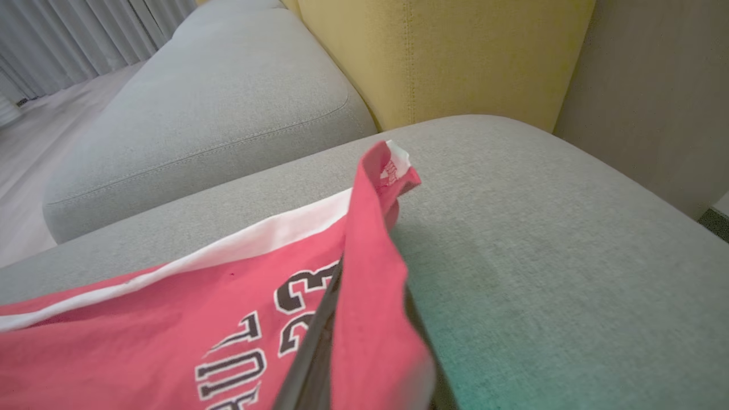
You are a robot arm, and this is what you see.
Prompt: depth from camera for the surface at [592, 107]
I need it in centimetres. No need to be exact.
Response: 44 cm.

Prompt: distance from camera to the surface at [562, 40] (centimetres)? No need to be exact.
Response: 38 cm.

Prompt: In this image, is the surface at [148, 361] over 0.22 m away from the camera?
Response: No.

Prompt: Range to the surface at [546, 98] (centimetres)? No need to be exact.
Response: 44 cm.

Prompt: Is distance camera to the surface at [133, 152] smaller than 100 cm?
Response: Yes.

